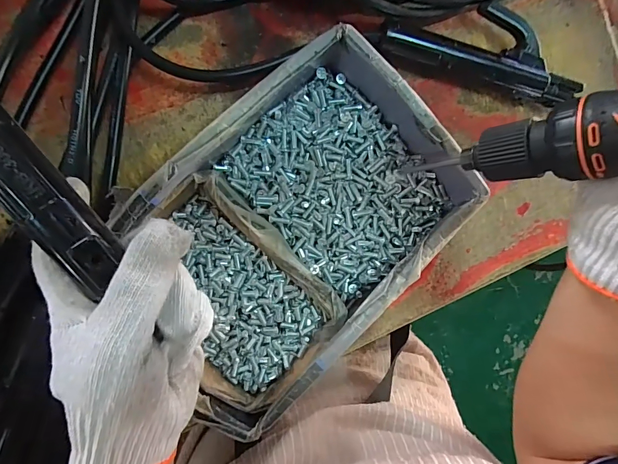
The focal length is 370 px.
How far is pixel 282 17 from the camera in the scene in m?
0.315

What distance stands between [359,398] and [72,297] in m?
0.240

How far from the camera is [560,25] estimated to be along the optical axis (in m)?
0.367

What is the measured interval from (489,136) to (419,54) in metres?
0.139

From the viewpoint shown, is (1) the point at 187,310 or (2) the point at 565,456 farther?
(2) the point at 565,456

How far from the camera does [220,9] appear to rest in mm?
302

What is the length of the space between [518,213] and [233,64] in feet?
0.962

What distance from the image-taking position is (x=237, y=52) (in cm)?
30.7

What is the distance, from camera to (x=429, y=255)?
29.1 cm

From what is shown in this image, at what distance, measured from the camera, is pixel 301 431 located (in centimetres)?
26.2

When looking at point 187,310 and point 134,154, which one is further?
point 134,154

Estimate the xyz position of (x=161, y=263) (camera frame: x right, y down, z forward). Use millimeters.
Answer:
(-76, 16, 193)

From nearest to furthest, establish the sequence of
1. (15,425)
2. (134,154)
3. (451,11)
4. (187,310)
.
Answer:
(187,310), (15,425), (134,154), (451,11)

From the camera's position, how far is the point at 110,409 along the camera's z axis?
0.181m

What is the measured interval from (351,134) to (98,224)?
19.4 cm

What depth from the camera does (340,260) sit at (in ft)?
0.985

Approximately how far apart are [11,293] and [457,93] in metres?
0.379

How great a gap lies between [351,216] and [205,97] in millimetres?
153

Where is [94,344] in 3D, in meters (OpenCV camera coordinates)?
(-0.104, 0.054, 0.182)

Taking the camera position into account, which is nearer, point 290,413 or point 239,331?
point 239,331

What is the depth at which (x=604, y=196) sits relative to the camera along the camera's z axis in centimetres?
18.5

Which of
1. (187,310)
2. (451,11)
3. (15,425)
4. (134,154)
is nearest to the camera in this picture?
(187,310)

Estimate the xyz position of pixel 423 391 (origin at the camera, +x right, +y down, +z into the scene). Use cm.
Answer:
(11.3, 15.8, 37.1)
